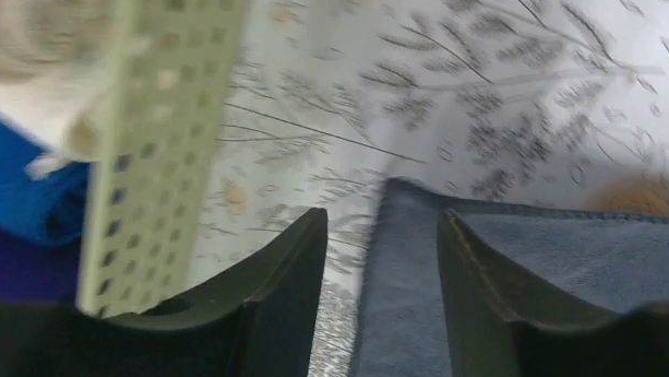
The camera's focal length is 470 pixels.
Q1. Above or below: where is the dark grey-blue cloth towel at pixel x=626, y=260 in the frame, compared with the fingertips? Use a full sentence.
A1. In the frame, the dark grey-blue cloth towel at pixel x=626, y=260 is below the fingertips.

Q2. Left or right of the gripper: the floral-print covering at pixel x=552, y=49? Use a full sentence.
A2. Horizontally, the floral-print covering at pixel x=552, y=49 is offset from the gripper to the right.

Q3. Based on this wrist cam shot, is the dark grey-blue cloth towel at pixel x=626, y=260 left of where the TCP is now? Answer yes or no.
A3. no

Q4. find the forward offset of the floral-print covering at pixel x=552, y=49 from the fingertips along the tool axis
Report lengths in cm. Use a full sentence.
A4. The along-axis distance from the fingertips to the floral-print covering at pixel x=552, y=49 works out to 7.3 cm.

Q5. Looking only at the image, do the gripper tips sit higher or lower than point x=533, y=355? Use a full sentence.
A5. The gripper tips are higher in the image.

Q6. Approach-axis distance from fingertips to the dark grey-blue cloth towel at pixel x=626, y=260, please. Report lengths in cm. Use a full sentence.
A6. The forward distance from the fingertips along the gripper's pointing direction to the dark grey-blue cloth towel at pixel x=626, y=260 is 1.7 cm.

